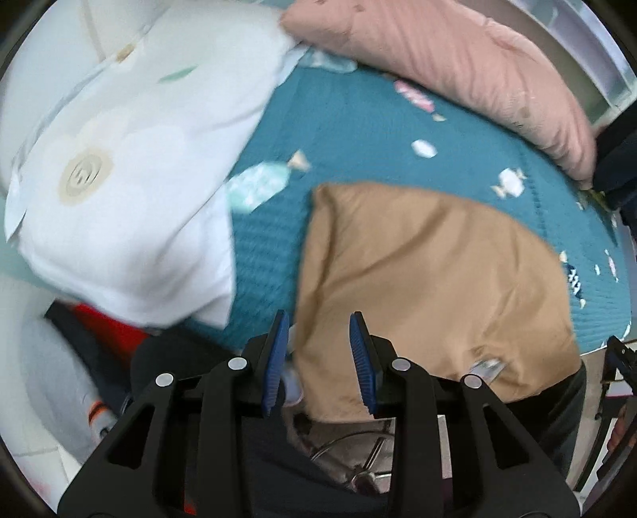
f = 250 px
Tell me the distance from the viewpoint to the spot at pixel x=350, y=193. I need it in meters. Answer: ~0.270 meters
the depth at the spot at pixel x=277, y=224? I need it in meters. Answer: ~0.300 meters
Tell me how far into the scene the spot at pixel x=376, y=67 sits, measured from the camera. I need it in meters. Answer: ~0.439 meters
camera distance: the spot at pixel x=288, y=108 less than the spot at pixel x=505, y=270? Write 1 for yes and 0 for no. Answer: 0
Give me the depth of the spot at pixel x=207, y=286. I need it in meters. Answer: ~0.257 meters
